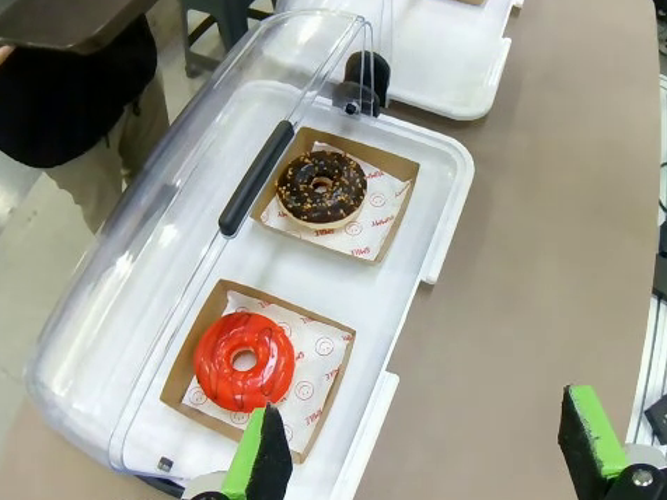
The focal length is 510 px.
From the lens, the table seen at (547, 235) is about 0.592m away.
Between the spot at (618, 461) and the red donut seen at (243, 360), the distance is 0.382m.
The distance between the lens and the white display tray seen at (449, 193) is 0.550m.
